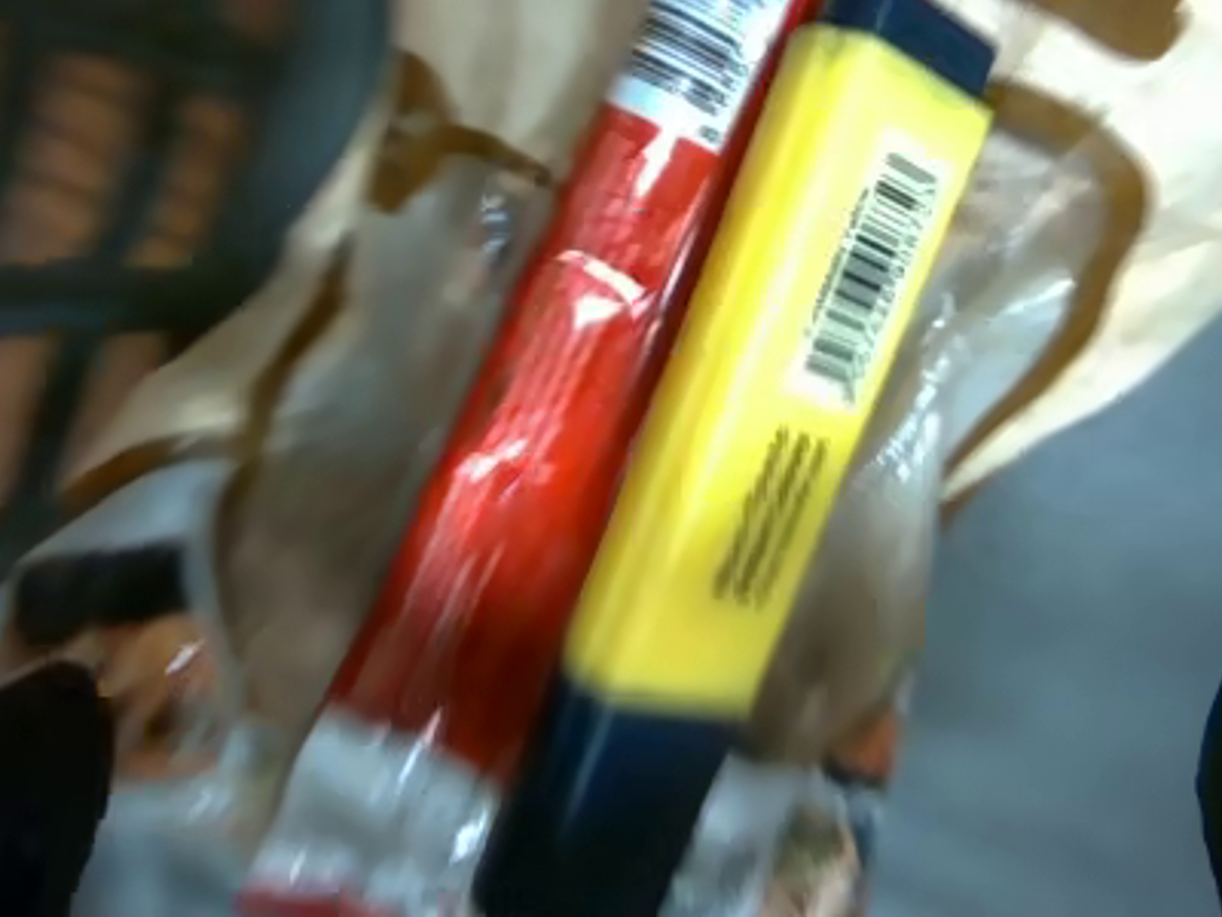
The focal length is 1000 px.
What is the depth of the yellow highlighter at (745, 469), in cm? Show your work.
Physical size ~ 2.3 cm
Edges: (641, 427), (828, 504)
Apparent size = sqrt((828 - 641)**2 + (504 - 427)**2) = 202 px
Distance from the camera = focal length * physical size / apparent size = 1000 * 2.3 / 202 = 11.4 cm
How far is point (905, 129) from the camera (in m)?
0.105
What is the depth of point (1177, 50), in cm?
12.0
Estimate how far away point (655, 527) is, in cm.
10.6
